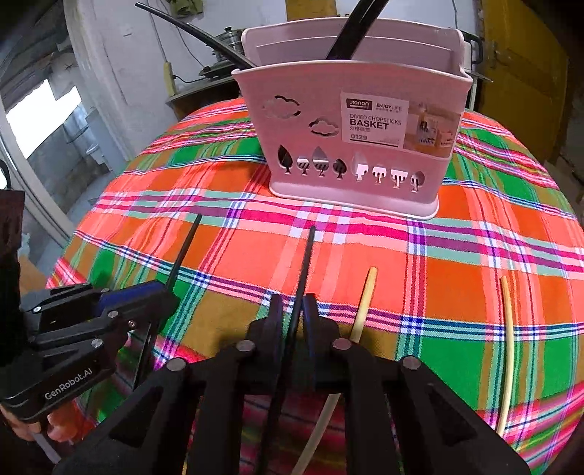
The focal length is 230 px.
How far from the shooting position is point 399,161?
0.125 m

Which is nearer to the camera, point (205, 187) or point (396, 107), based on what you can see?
point (396, 107)

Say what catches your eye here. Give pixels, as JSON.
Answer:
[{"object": "yellow door", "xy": [526, 73]}]

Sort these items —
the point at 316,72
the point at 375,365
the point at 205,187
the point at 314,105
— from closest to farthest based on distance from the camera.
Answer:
the point at 375,365, the point at 316,72, the point at 314,105, the point at 205,187

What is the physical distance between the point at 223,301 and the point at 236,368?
76mm

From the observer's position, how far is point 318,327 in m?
0.091

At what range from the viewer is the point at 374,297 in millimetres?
120

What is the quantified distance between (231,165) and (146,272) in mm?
138

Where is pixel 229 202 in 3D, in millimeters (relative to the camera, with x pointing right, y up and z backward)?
(-54, 38, -191)

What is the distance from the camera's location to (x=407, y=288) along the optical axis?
11.9 cm

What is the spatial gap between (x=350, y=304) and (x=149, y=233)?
0.192m

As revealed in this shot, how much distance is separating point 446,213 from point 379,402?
0.505 ft

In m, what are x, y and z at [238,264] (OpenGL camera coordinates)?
(-0.035, -0.013, -0.152)

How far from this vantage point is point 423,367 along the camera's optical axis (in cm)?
6.1

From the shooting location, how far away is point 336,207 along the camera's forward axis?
16.8cm

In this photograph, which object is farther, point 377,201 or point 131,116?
point 131,116

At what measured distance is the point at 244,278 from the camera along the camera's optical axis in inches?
5.69

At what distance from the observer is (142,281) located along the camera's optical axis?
0.523 feet
